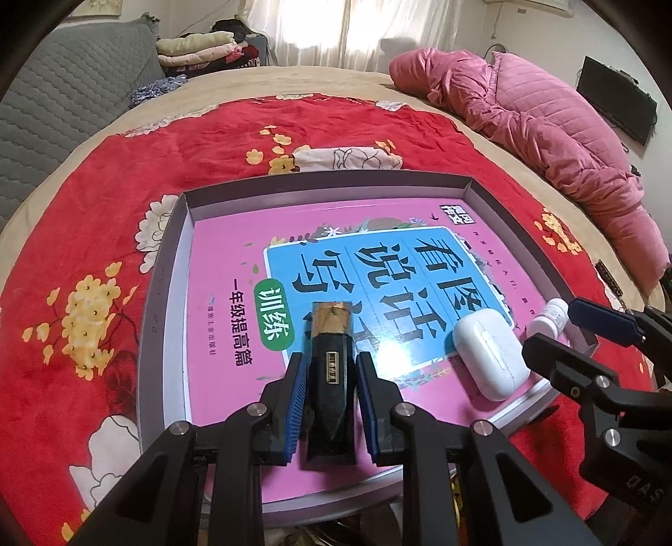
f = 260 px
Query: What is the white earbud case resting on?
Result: The white earbud case is resting on a book with Chinese writing on its cover.
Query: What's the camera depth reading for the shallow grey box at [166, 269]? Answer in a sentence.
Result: The shallow grey box at [166, 269] sits about 14.2 cm away.
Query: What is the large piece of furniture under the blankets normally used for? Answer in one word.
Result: Sleeping
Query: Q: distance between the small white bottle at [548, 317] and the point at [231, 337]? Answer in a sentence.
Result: It comes to 21.5 cm.
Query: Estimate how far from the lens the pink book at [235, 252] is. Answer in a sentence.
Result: I'd say 17.9 cm.
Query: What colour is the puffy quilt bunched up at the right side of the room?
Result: Pink
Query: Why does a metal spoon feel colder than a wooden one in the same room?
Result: Metal conducts heat away from your hand faster than wood does.
